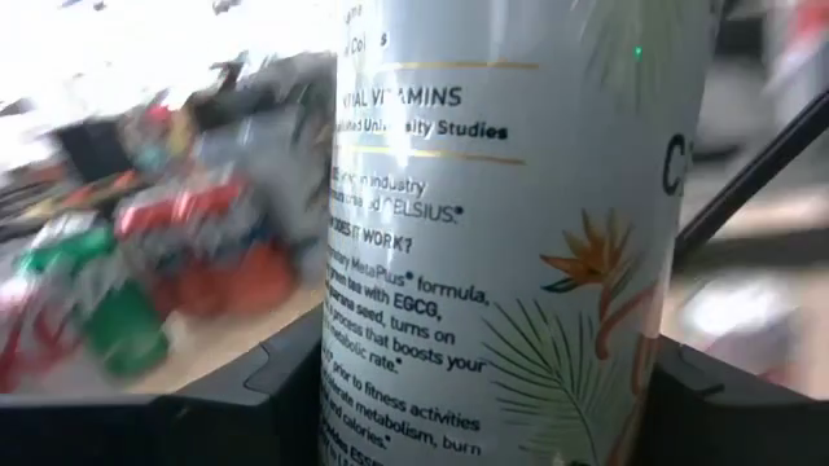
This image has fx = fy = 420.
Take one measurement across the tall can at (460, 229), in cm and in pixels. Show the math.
Actual size: about 5.1 cm
Edge pixels: (331, 223), (672, 240)
Size in the image = sqrt((672 - 331)^2 + (240 - 223)^2) = 341 px
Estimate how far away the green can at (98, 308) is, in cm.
30.8
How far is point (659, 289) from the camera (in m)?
0.06
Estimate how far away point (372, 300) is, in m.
0.06
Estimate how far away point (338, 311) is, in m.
0.07
